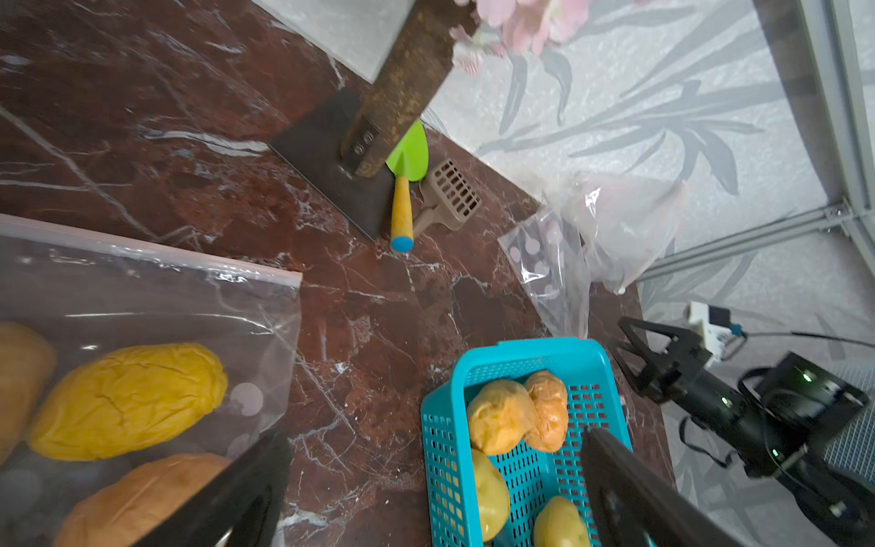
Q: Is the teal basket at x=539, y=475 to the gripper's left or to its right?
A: right
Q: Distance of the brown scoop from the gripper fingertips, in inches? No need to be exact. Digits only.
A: 14
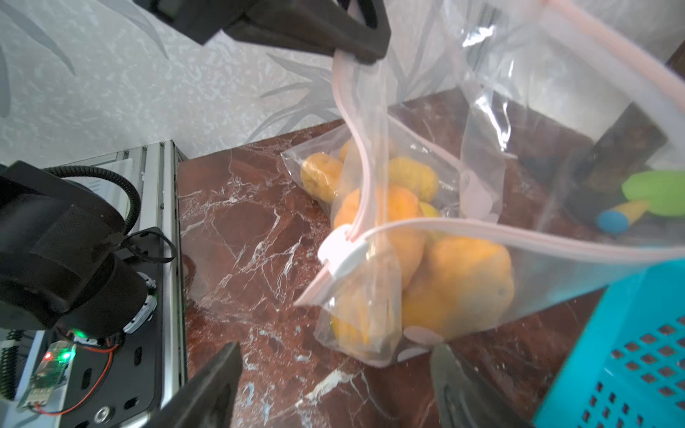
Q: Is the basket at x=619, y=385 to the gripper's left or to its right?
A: right
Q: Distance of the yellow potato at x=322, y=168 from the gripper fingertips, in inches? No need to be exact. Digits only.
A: 10
